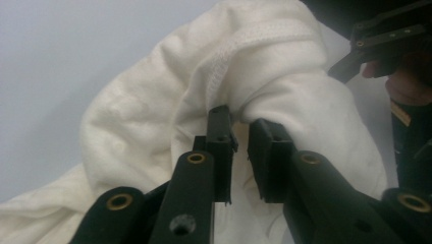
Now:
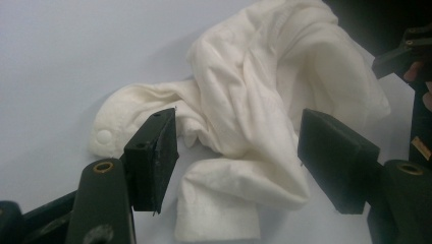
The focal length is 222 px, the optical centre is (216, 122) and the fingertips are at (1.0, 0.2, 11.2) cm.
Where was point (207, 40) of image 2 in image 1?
[95, 122]
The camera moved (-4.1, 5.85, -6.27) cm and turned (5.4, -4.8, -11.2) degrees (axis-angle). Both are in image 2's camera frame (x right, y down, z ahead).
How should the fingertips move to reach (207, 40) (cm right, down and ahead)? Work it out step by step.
Match in image 1: (95, 122)
Lens distortion: small
Without the rotation = (95, 122) rotated by (-5.4, 4.8, 11.2) degrees = (118, 122)
Disparity in x = 118 - 207 = -89 px
Pixels from centre = 118 - 216 = -98 px
Depth = (focal length · move right - pixels from centre · move ahead) / disparity = (222 · (-4.1) - (-98) · (-6.27)) / (-89) = (-910.2 - 614.46) / (-89) = -1524.66 / (-89) = 17.1 cm
Right of the camera = (x - centre x) · depth / focal length = (207 - 216) · 17.1 / 222 = -0.7 cm
Down from the camera = (y - centre y) · depth / focal length = (40 - 122) · 17.1 / 222 = -6.3 cm
Offset = (right, down, depth) - fingertips = (-0.7, -6.3, 17.1) - (1.0, 0.2, 11.2) = (-1.7, -6.5, 5.9) cm
Between the fingers? no
